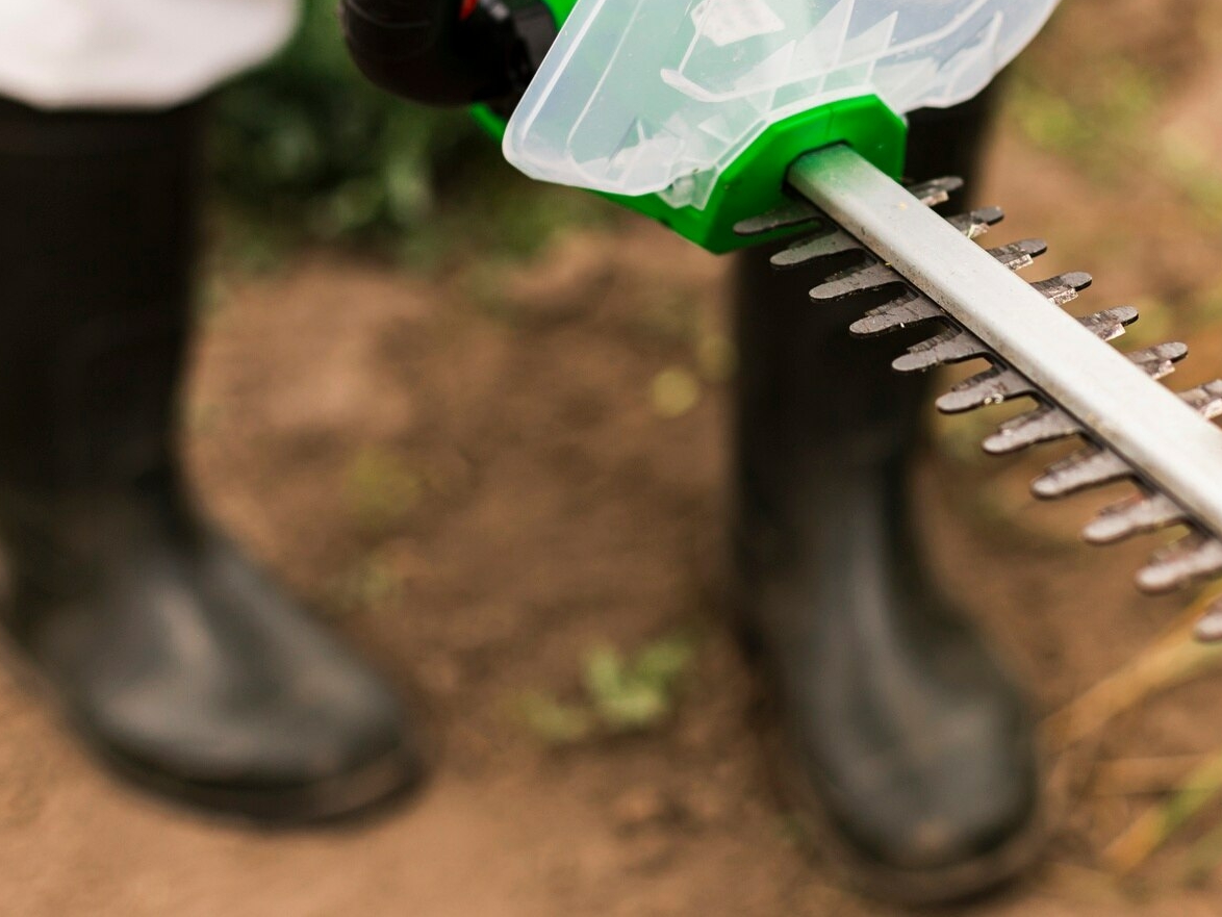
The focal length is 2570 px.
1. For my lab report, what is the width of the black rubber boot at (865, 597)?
About 0.10 m.
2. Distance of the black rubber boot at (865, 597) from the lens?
About 1.35 m.
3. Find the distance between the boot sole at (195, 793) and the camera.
About 1.32 m.
